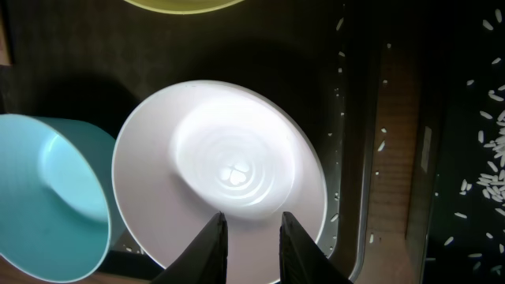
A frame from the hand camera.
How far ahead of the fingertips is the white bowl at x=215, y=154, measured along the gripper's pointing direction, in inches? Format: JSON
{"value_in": 3.4}

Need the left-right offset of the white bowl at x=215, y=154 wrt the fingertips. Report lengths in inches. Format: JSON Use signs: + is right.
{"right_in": -1.0}

